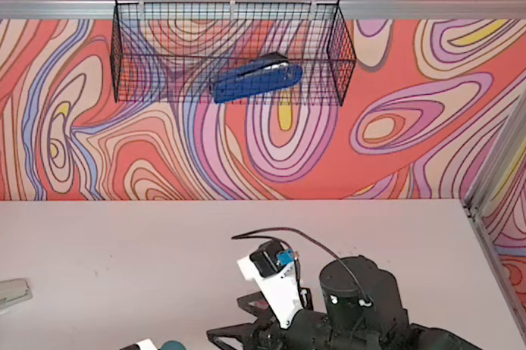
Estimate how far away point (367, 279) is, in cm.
52.8
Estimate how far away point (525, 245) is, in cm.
108.1
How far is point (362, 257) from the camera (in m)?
0.566
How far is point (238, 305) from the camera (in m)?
0.725
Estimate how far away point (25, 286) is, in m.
1.058
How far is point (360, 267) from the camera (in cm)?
54.7
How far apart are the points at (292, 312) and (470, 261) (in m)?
0.694
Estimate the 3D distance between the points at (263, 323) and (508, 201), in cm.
82.0
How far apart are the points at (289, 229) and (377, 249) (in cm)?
69.9
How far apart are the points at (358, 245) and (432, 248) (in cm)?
15.1
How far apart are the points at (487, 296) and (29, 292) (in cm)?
89.0
